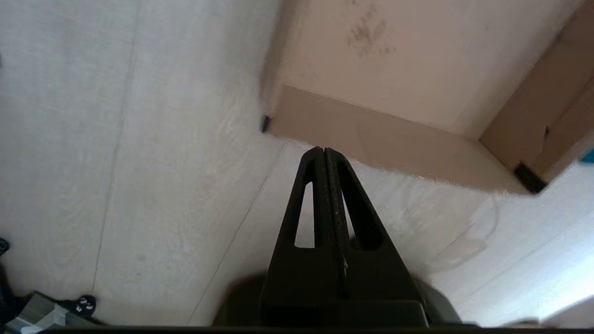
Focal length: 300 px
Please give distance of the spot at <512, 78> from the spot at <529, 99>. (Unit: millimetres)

Around 32 mm.

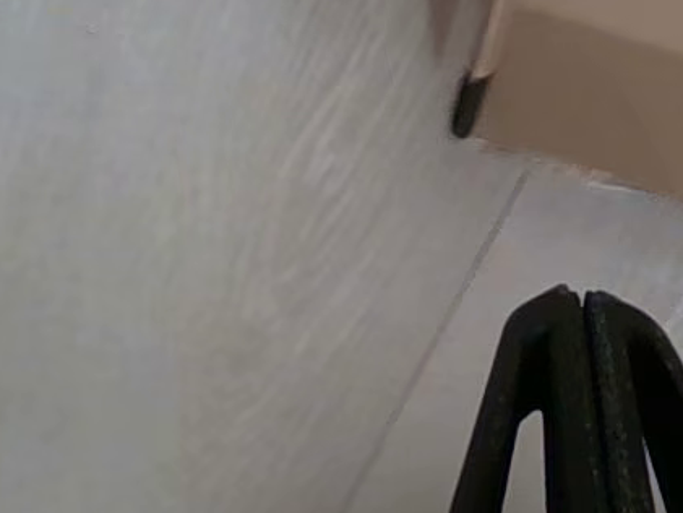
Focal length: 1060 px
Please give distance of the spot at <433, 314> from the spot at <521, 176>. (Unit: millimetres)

Around 73 mm.

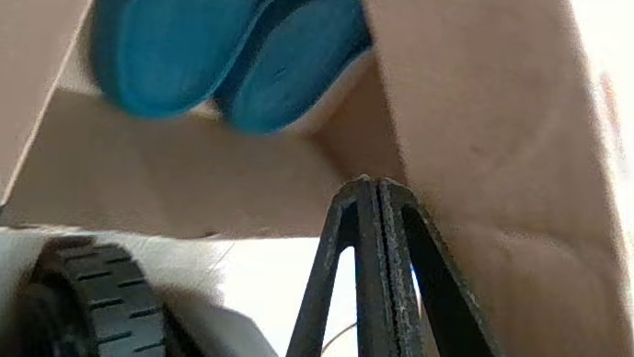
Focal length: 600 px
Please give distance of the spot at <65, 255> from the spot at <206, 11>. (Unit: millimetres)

Around 224 mm.

